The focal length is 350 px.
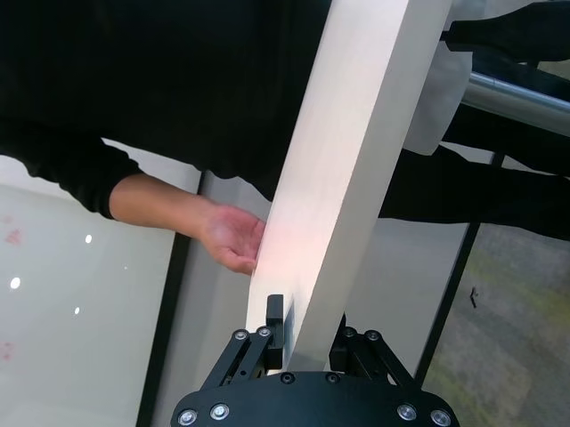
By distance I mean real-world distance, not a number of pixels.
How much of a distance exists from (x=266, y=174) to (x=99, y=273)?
2.842 ft

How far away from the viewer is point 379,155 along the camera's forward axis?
0.131 metres

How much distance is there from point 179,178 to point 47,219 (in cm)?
46.6

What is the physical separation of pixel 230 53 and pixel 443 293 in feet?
3.973

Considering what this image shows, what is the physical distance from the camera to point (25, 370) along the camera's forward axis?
4.129 feet

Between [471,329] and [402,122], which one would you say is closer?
[402,122]

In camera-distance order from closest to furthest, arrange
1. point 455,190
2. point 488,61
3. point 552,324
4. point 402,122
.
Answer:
point 402,122 → point 488,61 → point 455,190 → point 552,324

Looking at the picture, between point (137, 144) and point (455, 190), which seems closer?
point (137, 144)

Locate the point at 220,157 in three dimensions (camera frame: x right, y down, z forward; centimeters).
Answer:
(-10.6, -10.4, 61.0)

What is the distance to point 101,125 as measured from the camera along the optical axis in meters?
0.558

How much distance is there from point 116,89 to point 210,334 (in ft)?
3.257

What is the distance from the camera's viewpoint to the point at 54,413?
4.281 ft

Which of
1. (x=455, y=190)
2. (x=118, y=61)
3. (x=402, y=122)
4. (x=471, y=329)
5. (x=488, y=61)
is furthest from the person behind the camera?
(x=471, y=329)

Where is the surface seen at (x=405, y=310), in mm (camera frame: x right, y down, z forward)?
(479, 357, 1336)

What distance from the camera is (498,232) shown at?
1171 mm

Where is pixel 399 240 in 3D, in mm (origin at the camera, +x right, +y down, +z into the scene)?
(432, 86, 1272)

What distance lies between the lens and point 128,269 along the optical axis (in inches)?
47.62

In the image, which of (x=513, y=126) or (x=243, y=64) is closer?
(x=243, y=64)

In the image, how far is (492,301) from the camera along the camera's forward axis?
112.3cm

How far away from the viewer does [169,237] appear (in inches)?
47.00

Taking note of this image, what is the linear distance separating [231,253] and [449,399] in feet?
3.755

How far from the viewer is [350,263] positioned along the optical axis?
5.48 inches

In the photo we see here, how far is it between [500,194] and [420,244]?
57.8 cm
